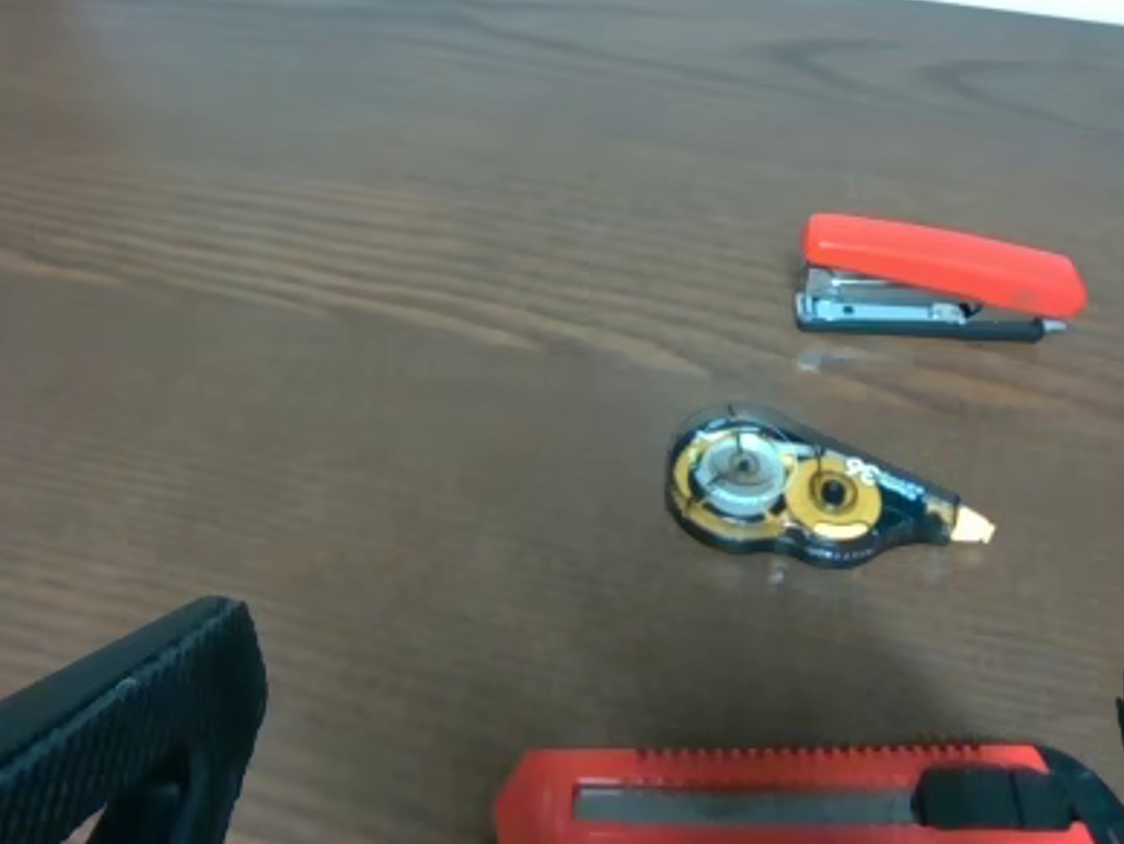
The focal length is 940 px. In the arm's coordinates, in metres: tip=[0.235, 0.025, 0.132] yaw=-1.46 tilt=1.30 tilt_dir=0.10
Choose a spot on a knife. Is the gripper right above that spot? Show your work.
Knife: at (784, 796)
Going straight down, the gripper lands: below the picture
Gap right in the picture ≈ 0.032 m
Gap up in the picture ≈ 0.041 m
Picture right, in the arm's axes = (cos(yaw), sin(yaw)) = (cos(-1.46), sin(-1.46)) = (0.111, -0.994)
Picture up, in the arm's axes = (-sin(yaw), cos(yaw)) = (0.994, 0.111)
Move = gap right · picture right + gap up · picture up = 0.032 · (0.111, -0.994) + 0.041 · (0.994, 0.111) = (0.044, -0.027) m
New position = tip + move = (0.235, 0.025) + (0.044, -0.027) = (0.279, -0.002) m
Length of the move = √(0.044² + (-0.027)²) = 0.052 m
Lined up (within 0.02 m)? 0.052 ≥ 0.02, so no
